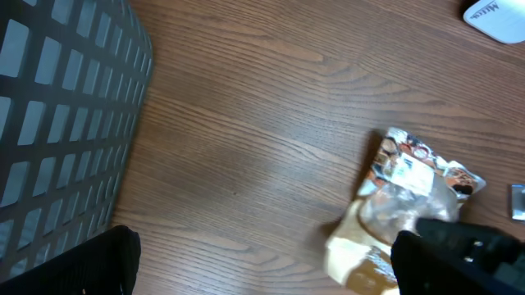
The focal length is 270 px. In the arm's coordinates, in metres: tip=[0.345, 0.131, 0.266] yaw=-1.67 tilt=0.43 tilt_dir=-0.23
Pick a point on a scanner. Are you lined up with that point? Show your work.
Scanner: pixel (496, 15)
Spot straight below the gripper: (251, 166)
Offset right in the image ≈ 0.312 m
Offset up in the image ≈ 0.199 m
Image right, in the arm's axes = (cos(yaw), sin(yaw)) = (cos(-1.67), sin(-1.67)) = (-0.099, -0.995)
Image up, in the arm's axes = (-sin(yaw), cos(yaw)) = (0.995, -0.099)
Move = offset right × image right + offset up × image up = 0.312 × (-0.099, -0.995) + 0.199 × (0.995, -0.099) = (0.167, -0.330) m
Goal = tip + move = (0.345, 0.131) + (0.167, -0.330) = (0.512, -0.199) m
Distance to move = √(0.167² + (-0.330)²) = 0.370 m
Lined up (within 0.02 m)? 0.370 ≥ 0.02, so no
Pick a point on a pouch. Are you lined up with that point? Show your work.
Pouch: pixel (409, 197)
Spot straight below the gripper: (251, 166)
Offset right in the image ≈ 0.206 m
Offset up in the image ≈ -0.036 m
Image right, in the arm's axes = (cos(yaw), sin(yaw)) = (cos(-1.67), sin(-1.67)) = (-0.099, -0.995)
Image up, in the arm's axes = (-sin(yaw), cos(yaw)) = (0.995, -0.099)
Move = offset right × image right + offset up × image up = 0.206 × (-0.099, -0.995) + (-0.036) × (0.995, -0.099) = (-0.056, -0.201) m
Goal = tip + move = (0.345, 0.131) + (-0.056, -0.201) = (0.289, -0.070) m
Distance to move = √((-0.056)² + (-0.201)²) = 0.209 m
Lined up (within 0.02 m)? 0.209 ≥ 0.02, so no
